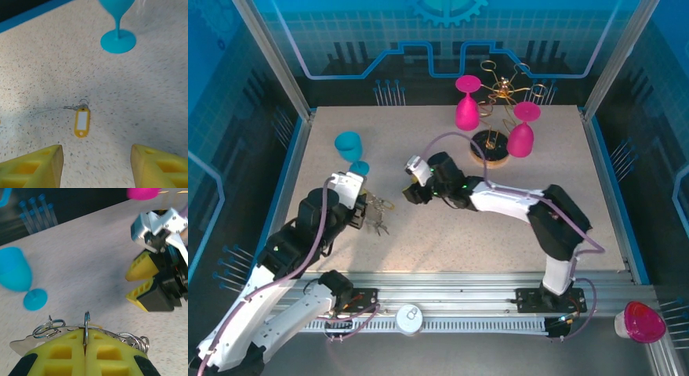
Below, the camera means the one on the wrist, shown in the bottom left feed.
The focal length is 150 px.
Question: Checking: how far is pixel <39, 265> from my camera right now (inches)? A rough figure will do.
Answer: 20 in

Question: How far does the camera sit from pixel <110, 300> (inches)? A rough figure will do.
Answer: 16 in

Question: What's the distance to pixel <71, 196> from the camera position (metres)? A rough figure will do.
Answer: 0.58 m

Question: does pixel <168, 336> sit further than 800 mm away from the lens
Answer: nope

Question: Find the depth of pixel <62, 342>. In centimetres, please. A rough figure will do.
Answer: 7 cm

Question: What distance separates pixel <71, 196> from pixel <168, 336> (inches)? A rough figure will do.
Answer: 22 in

